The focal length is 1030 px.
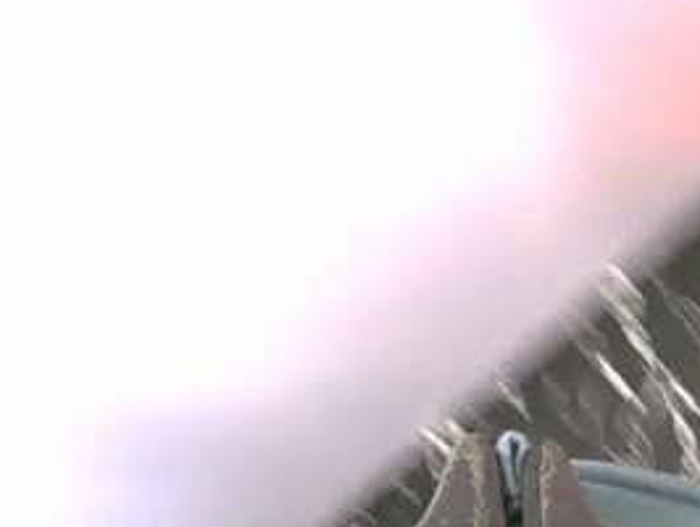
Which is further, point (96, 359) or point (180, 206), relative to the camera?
point (96, 359)

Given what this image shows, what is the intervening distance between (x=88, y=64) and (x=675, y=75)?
1.312 ft

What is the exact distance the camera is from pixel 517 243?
0.82m

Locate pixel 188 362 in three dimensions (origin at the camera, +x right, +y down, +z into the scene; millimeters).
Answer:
(-125, 79, 846)

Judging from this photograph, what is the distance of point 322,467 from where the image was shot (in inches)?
37.52

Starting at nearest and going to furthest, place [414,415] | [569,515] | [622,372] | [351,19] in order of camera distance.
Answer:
1. [569,515]
2. [351,19]
3. [622,372]
4. [414,415]

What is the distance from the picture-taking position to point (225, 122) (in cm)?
71.5

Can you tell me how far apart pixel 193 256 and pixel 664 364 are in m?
0.37

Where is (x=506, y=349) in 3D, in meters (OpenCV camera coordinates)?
(0.137, 0.075, 0.893)

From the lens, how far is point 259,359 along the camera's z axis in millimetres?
855

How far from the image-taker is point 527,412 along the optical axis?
2.880ft

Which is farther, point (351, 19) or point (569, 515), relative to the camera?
point (351, 19)

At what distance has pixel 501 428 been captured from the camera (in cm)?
89.6

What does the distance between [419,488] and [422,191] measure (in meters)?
0.31

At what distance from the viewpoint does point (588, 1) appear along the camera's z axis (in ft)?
2.27

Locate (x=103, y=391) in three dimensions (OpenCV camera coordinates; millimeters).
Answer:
(-191, 102, 851)

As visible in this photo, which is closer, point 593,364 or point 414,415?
point 593,364

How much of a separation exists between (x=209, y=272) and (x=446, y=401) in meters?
0.26

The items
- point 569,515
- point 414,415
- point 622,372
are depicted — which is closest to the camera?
point 569,515

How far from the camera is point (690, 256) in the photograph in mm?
811

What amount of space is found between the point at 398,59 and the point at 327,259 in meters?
0.17

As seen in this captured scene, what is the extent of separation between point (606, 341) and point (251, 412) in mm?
306

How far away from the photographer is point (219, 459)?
3.036 ft
